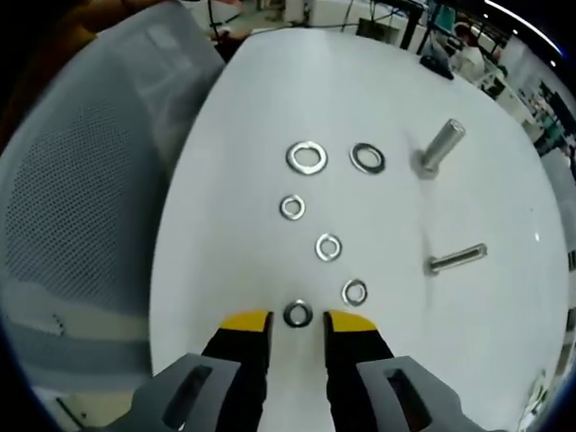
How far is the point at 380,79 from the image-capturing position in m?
0.235

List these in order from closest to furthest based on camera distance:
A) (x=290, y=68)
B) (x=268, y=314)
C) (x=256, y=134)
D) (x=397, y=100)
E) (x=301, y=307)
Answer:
(x=268, y=314) < (x=301, y=307) < (x=256, y=134) < (x=397, y=100) < (x=290, y=68)

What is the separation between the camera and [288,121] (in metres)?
0.186

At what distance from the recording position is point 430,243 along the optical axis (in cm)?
13.9

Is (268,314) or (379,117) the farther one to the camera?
(379,117)

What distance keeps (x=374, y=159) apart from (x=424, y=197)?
0.060 meters

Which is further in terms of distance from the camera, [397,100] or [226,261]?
[397,100]

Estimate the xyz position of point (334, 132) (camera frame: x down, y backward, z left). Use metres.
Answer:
(-0.082, -0.181, -0.045)

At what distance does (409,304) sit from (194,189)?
7.78 inches

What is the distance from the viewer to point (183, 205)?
152 mm

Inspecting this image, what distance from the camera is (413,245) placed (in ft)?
0.456

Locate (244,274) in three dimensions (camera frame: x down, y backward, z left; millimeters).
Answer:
(40, -132, 30)

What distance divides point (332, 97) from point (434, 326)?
0.845 feet

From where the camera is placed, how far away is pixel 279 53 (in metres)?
0.259

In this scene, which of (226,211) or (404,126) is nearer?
(226,211)

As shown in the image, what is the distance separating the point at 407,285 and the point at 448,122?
0.138 metres

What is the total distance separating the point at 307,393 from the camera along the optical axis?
0.324 feet

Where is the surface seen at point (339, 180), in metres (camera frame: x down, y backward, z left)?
(-0.029, -0.160, -0.042)

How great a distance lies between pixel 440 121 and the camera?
0.205 metres

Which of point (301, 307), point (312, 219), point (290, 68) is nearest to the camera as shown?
point (301, 307)

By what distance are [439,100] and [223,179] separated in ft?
1.200

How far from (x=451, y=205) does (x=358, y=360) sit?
179mm

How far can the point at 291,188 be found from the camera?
0.157 metres
